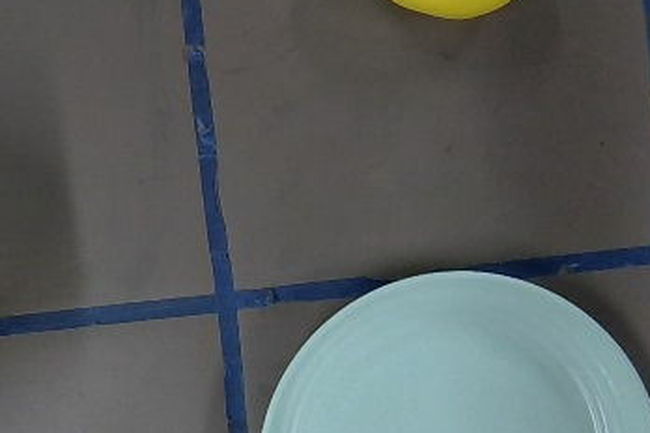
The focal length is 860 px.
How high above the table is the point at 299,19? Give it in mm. Its height is 0 mm.
